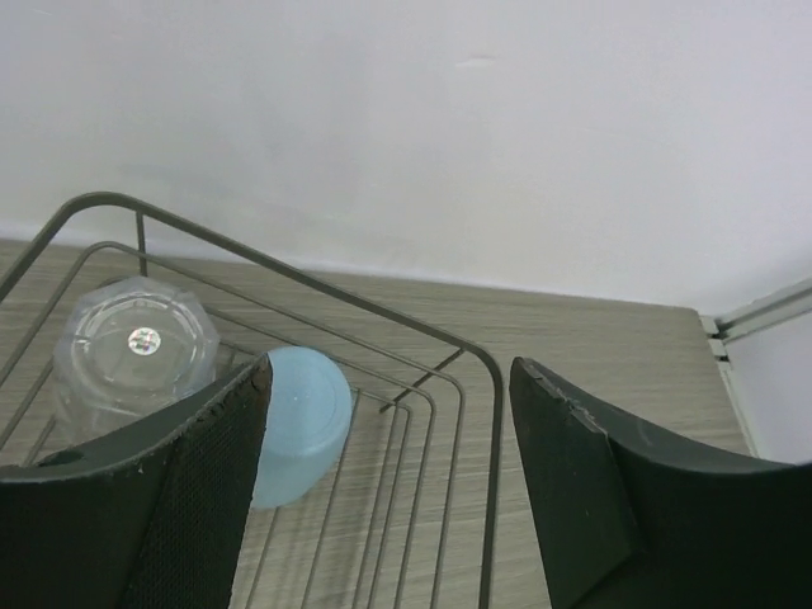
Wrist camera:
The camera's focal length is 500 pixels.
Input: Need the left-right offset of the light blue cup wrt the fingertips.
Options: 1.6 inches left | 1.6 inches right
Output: 1.6 inches left
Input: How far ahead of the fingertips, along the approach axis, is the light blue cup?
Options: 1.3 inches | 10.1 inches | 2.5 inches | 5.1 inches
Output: 1.3 inches
